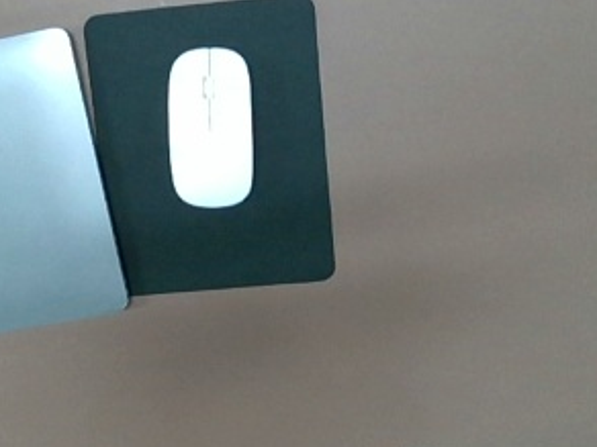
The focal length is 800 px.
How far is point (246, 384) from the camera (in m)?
0.598
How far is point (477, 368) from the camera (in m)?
0.586
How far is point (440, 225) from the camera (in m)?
0.570
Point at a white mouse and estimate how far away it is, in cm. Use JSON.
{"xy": [213, 166], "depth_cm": 56.4}
